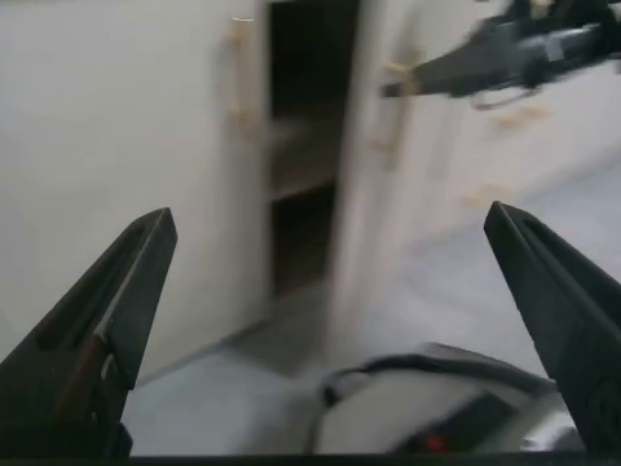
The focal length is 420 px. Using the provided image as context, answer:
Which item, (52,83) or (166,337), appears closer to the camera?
(52,83)

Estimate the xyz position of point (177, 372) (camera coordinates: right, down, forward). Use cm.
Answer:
(-28.2, 29.6, 88.0)

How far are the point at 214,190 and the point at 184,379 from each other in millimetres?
488

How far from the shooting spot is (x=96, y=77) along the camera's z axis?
401mm

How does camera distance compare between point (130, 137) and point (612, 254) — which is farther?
point (612, 254)

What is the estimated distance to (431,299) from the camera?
1.084 meters

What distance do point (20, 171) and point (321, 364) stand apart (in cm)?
70.0

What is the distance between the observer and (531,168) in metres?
1.223

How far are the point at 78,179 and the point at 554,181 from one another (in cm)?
142.8

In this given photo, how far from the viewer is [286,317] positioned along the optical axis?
3.296 feet

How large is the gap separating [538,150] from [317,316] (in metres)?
0.764

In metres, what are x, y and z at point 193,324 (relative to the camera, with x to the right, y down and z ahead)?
(-0.207, 0.161, 0.735)

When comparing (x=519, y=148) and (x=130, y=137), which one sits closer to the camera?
(x=130, y=137)

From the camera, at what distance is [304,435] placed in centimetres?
81.5

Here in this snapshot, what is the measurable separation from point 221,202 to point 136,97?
0.196m

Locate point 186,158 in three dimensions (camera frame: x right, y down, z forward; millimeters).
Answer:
(-154, -93, 522)

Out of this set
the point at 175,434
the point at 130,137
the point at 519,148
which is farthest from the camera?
the point at 519,148

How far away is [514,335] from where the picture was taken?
3.331 feet

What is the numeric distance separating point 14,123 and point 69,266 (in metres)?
0.198

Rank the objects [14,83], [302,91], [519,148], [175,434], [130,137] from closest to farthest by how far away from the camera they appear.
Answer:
[14,83]
[130,137]
[302,91]
[175,434]
[519,148]

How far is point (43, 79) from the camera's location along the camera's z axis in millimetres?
376

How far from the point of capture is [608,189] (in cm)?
144.3

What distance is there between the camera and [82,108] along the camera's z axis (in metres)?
0.414
